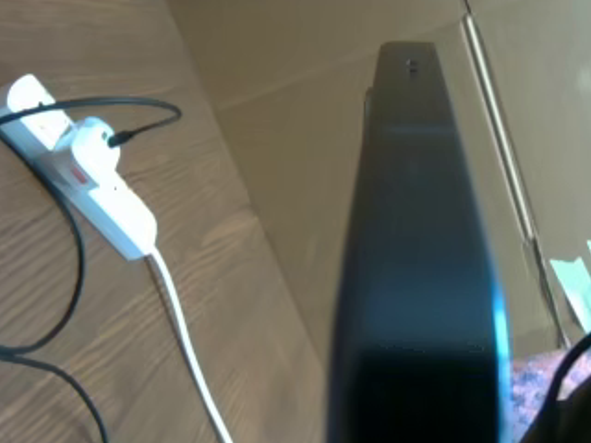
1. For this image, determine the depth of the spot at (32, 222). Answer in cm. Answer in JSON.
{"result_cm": 55.3}
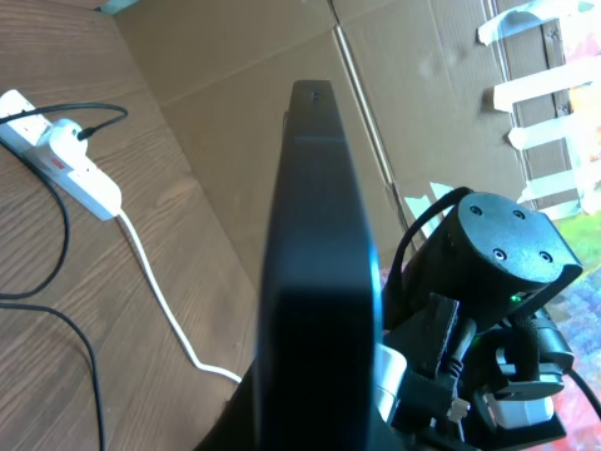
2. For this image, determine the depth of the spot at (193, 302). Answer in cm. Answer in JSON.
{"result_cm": 76.4}
